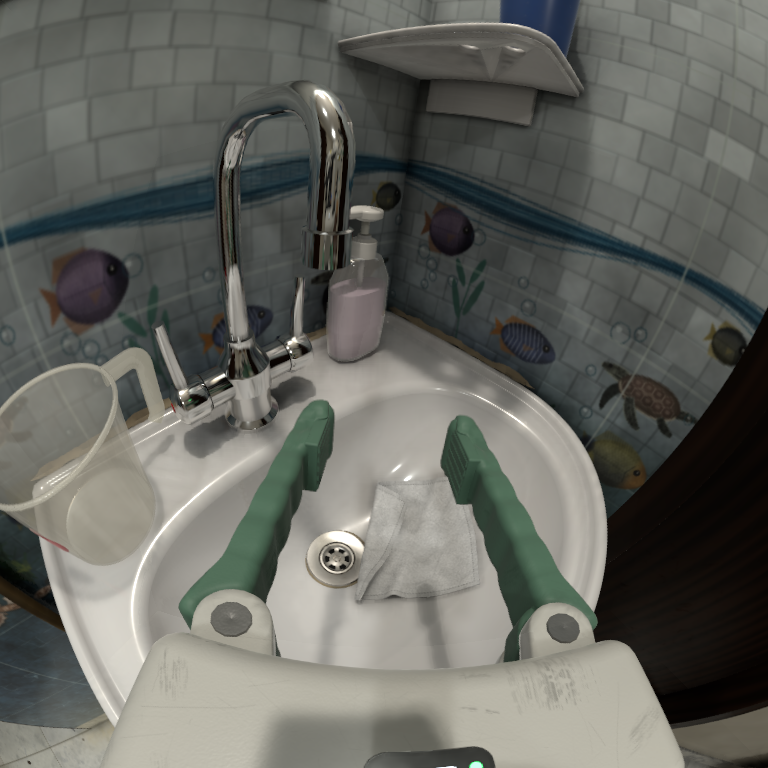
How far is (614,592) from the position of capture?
20.47 inches

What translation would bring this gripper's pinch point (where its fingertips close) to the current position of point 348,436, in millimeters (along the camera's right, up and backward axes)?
(-41, -28, -182)

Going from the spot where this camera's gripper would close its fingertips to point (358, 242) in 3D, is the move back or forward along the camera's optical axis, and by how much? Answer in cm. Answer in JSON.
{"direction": "forward", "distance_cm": 14.1}

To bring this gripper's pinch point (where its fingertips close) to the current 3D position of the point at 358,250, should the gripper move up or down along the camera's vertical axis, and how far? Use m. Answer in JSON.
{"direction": "up", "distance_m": 0.164}

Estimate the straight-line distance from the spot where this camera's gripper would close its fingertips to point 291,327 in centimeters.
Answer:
16.8

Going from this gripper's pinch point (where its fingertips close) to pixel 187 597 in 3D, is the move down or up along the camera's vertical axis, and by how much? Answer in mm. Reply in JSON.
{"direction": "down", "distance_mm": 22}

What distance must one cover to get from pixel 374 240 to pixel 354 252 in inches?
0.97

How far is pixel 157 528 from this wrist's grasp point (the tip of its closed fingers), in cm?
19.9

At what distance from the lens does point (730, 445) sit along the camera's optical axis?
21.8 cm

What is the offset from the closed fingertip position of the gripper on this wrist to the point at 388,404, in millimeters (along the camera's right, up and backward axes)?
(2, 6, -197)

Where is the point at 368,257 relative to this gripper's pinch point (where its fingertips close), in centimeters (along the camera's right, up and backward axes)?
(-1.9, 15.8, -15.2)

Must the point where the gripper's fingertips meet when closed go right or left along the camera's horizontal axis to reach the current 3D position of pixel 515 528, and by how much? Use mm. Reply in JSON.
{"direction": "right", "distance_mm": 41}

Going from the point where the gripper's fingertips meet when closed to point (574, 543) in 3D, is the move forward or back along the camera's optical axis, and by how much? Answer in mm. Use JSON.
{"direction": "forward", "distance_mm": 62}

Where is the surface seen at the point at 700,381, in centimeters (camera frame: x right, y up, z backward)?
(31.9, 0.3, -23.1)

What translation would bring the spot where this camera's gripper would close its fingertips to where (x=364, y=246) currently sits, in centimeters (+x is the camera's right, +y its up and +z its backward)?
(-2.3, 16.7, -14.3)

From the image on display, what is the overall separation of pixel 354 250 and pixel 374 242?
0.072ft

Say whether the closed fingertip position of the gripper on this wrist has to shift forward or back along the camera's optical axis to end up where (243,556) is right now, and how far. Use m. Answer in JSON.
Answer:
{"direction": "back", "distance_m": 0.100}

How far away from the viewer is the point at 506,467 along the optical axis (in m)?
0.36

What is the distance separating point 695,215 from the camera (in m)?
0.18

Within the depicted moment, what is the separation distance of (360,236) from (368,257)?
0.077ft
